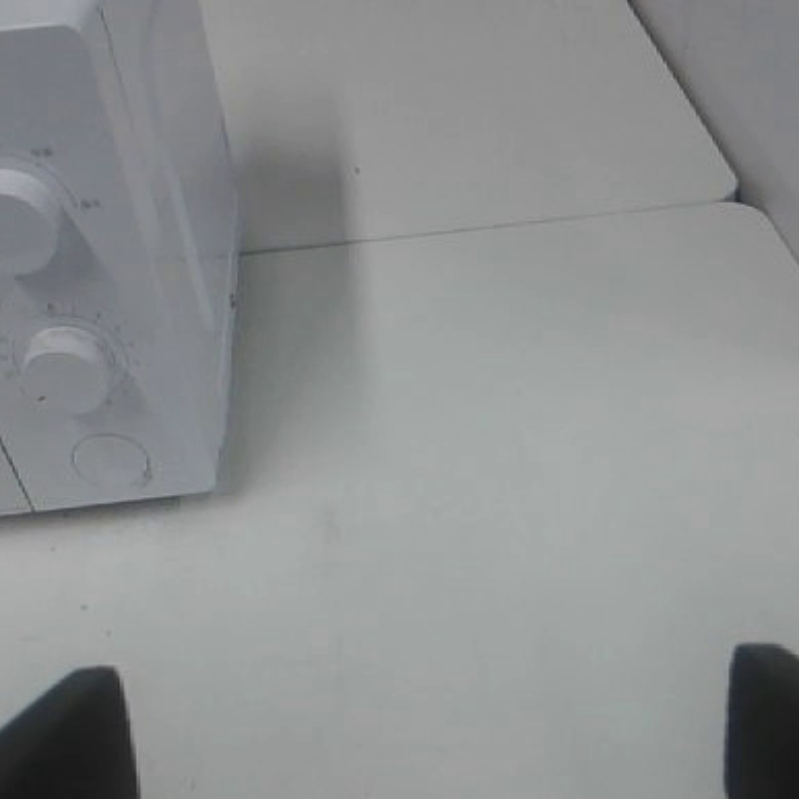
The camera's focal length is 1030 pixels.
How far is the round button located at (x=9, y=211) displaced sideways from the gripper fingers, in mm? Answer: 143 mm left
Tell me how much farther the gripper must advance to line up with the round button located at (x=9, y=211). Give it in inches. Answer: 11.6 in
